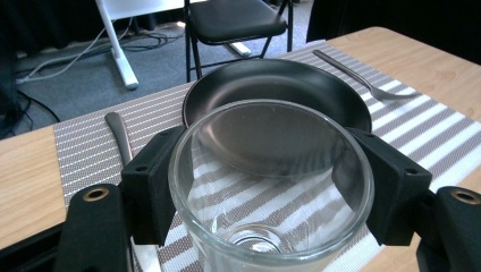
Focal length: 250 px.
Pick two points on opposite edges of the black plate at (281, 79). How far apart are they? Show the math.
Actual size: about 20.6 cm
Opposite edges: (189, 91), (359, 96)
Size in the image = sqrt((359 - 189)^2 + (96 - 91)^2) = 170 px
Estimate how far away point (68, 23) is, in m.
1.606
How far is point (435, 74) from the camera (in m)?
0.391
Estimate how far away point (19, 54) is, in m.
1.589
